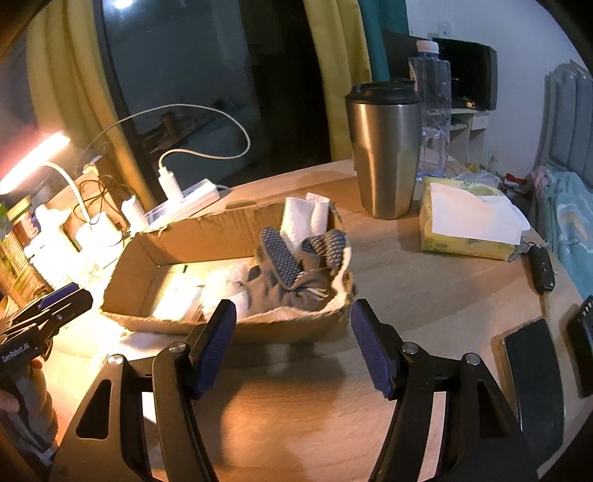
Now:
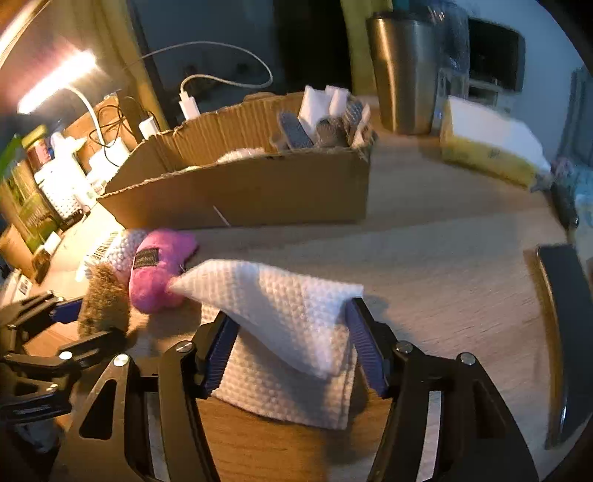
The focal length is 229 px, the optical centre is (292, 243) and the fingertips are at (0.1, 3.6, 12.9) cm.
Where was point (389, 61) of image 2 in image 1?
[370, 151]
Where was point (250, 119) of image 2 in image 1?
[233, 227]
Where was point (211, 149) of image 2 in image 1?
[197, 250]
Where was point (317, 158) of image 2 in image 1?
[301, 322]
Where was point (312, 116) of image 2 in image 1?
[294, 231]
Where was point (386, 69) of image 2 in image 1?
[366, 158]
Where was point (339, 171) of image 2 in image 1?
[321, 324]
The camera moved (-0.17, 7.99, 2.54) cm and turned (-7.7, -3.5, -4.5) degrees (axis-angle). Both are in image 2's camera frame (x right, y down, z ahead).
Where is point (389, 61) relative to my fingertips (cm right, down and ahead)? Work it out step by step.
Same point in image 1: (370, 151)
Lens distortion: too large to triangulate
Estimated depth ≈ 17.9 cm
Right of the camera ≈ 11.0 cm
Down from the camera ≈ -20.5 cm
From the fingertips = (right, down, depth) - fingertips = (11.0, -20.5, 17.9) - (0.1, 3.6, 12.9) = (10.9, -24.1, 5.0) cm
If I closed now, would that point be between the fingertips? no
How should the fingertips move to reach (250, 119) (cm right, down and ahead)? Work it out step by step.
Same point in image 1: (233, 227)
Lens distortion: too large to triangulate
Estimated depth ≈ 22.4 cm
Right of the camera ≈ -4.6 cm
Down from the camera ≈ -13.6 cm
From the fingertips = (right, down, depth) - fingertips = (-4.6, -13.6, 22.4) - (0.1, 3.6, 12.9) = (-4.7, -17.2, 9.5) cm
If I closed now, would that point be between the fingertips? no
